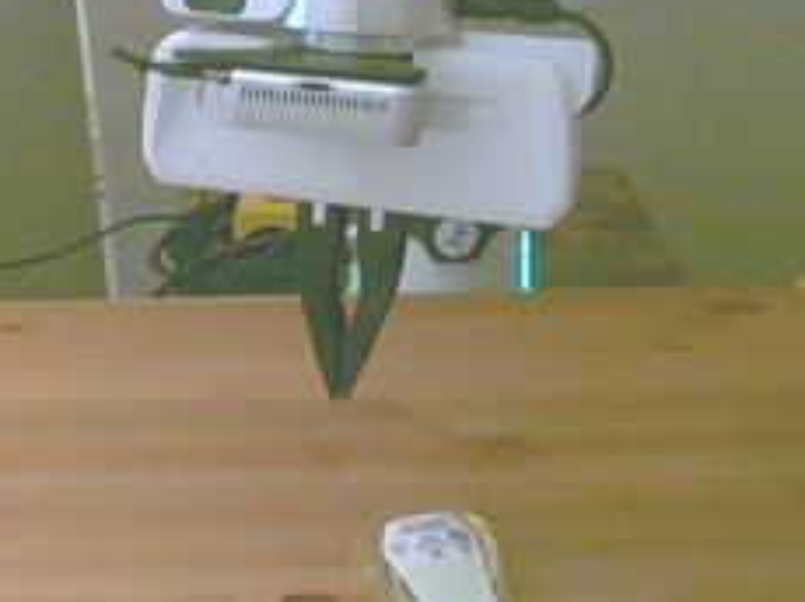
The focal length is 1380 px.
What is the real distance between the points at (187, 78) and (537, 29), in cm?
15.7
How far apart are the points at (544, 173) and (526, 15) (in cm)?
6.6
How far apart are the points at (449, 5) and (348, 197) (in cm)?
9.8
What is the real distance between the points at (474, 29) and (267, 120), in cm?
9.9
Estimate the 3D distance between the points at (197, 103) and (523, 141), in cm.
15.0
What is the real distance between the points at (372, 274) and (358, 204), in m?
0.033
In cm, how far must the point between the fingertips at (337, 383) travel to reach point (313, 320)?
3.8
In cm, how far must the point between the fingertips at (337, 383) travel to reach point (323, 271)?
6.1
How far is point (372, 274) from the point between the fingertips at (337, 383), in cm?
6.4
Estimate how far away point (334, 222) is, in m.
0.641
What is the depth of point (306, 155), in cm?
62.6
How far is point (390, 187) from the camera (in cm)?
61.8
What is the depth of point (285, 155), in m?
0.630
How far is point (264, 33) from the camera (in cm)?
60.3
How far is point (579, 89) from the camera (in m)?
0.589
